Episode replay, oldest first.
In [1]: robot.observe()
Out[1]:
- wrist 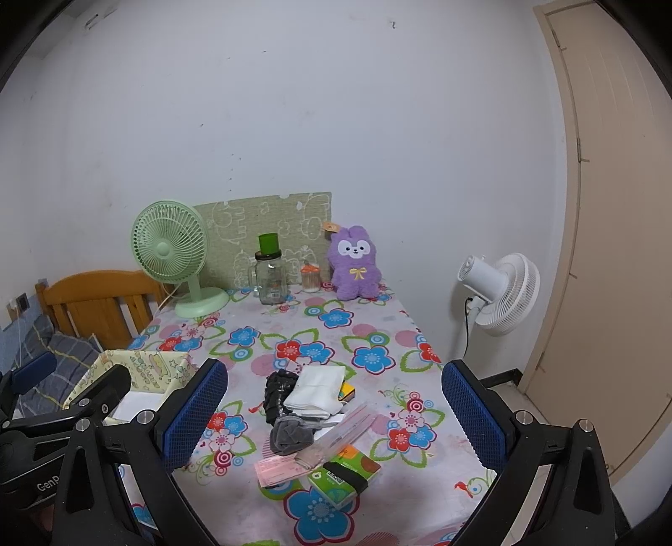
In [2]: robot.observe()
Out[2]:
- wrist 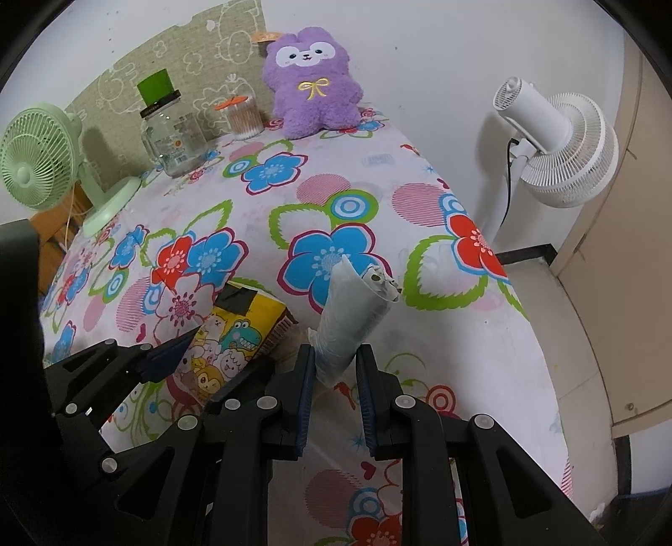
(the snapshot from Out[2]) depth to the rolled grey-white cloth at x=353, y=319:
10.4 cm
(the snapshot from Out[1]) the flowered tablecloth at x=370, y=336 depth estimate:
53.7 cm
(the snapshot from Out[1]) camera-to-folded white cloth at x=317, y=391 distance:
33.0 cm
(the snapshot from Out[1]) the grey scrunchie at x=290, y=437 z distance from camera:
27.6 cm
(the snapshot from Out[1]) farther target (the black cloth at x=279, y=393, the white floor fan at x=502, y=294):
the white floor fan
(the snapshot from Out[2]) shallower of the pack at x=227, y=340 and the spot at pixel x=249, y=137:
the pack at x=227, y=340
